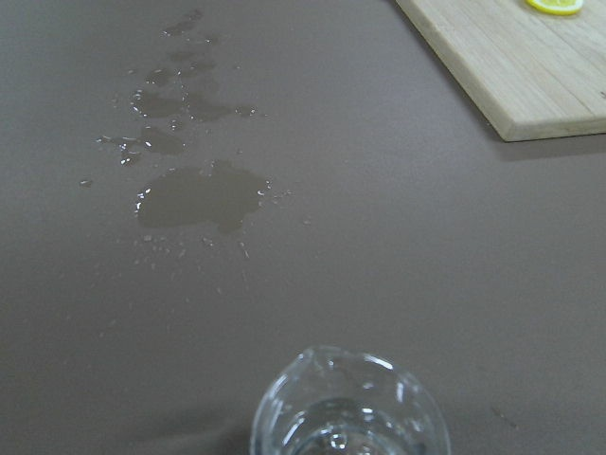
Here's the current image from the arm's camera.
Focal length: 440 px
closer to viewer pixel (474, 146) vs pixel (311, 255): pixel (311, 255)
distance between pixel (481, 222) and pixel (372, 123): 11 cm
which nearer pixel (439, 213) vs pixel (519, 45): pixel (439, 213)
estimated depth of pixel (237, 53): 38 cm
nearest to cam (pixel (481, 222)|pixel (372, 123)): pixel (481, 222)
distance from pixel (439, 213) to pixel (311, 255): 8 cm
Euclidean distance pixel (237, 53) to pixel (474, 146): 22 cm
